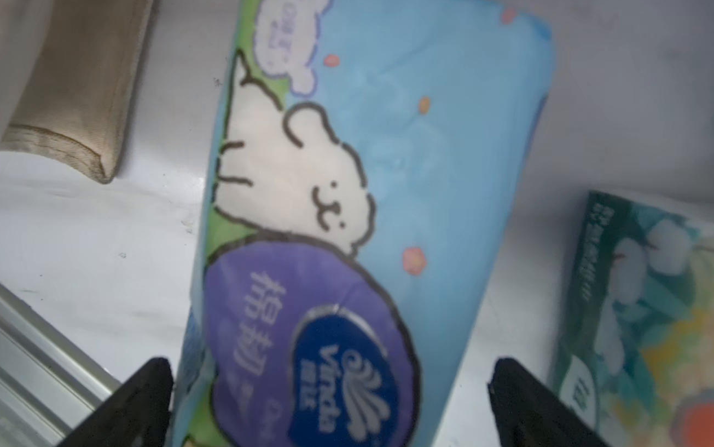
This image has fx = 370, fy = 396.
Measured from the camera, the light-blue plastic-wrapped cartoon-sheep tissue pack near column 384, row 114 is 2.4 inches away.
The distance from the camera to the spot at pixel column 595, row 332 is 5.4 inches.
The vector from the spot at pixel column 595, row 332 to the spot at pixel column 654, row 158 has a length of 2.7 inches.
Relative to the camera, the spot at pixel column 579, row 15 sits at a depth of 5.5 inches.
